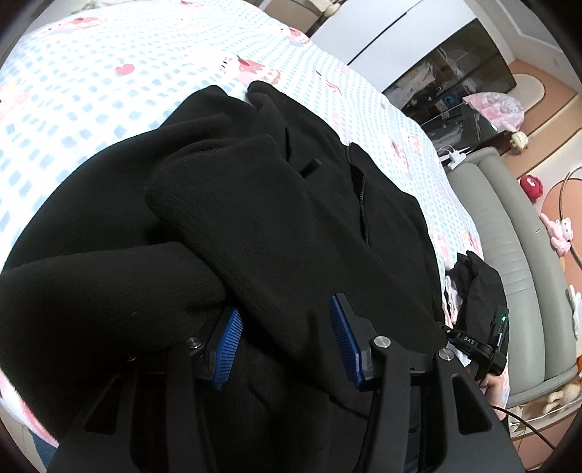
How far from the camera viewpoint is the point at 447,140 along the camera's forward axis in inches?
62.01

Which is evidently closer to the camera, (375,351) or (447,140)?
(375,351)

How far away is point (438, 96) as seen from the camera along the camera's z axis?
4.424ft

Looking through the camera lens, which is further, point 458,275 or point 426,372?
point 458,275

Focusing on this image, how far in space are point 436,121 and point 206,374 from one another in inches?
92.09

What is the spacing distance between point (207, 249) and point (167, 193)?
3.2 centimetres

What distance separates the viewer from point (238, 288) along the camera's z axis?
0.344ft

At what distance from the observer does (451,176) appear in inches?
46.43

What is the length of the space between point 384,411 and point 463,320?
0.541 m

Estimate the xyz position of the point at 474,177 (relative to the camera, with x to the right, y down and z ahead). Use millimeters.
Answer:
(1222, -407, 1045)

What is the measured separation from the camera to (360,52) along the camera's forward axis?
125.7cm

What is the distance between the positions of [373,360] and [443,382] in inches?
1.08

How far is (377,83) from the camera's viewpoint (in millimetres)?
1428

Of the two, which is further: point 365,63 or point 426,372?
point 365,63

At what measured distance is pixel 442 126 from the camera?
1.544 meters

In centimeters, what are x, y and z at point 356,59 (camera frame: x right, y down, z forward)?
(56.5, -143.8, 131.3)

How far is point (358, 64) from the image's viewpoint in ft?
4.396
